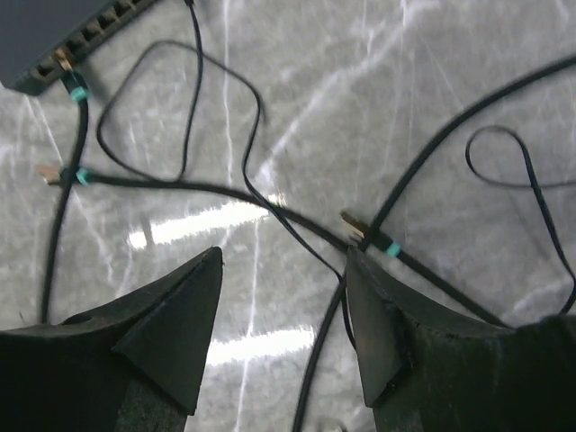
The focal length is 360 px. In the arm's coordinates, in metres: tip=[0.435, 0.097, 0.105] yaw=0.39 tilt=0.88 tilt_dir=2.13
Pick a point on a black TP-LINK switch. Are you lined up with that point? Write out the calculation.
Black TP-LINK switch: pixel (39, 29)
Where the gripper would land if lowered vertically: (316, 240)
Error right in the image: about -0.187 m
Error up in the image: about 0.145 m
Image right, in the arm's axes = (cos(yaw), sin(yaw)) = (cos(0.39), sin(0.39)) = (0.925, 0.380)
Image up, in the arm's axes = (-sin(yaw), cos(yaw)) = (-0.380, 0.925)
Move = error right * image right + error up * image up = -0.187 * (0.925, 0.380) + 0.145 * (-0.380, 0.925) = (-0.228, 0.063) m
New position = tip + move = (0.435, 0.097) + (-0.228, 0.063) = (0.207, 0.160) m
Length of the move = sqrt((-0.228)^2 + 0.063^2) = 0.237 m
Lined up (within 0.02 m)? 0.237 >= 0.02, so no
